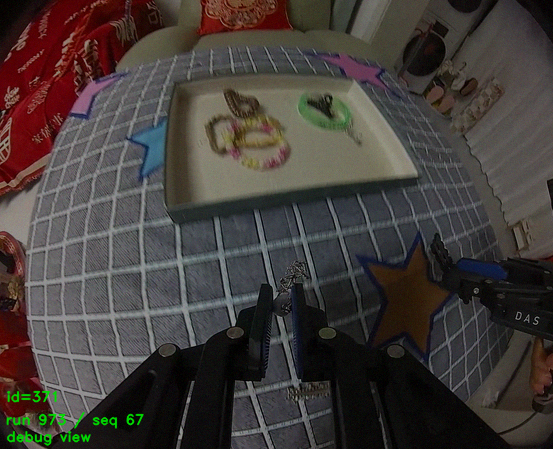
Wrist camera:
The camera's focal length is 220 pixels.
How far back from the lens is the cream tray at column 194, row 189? 21.1 centimeters
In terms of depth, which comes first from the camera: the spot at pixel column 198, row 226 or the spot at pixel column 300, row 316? The spot at pixel column 300, row 316
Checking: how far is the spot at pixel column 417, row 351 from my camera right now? 17.6 centimeters
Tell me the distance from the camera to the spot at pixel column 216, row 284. 18.1 centimeters
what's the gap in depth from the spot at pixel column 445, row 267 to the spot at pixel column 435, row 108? 136.2 centimeters
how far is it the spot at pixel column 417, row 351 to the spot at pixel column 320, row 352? 20.3 centimeters
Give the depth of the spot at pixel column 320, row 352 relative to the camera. 6.6 centimeters
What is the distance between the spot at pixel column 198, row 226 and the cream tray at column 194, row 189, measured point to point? 4.0 centimeters
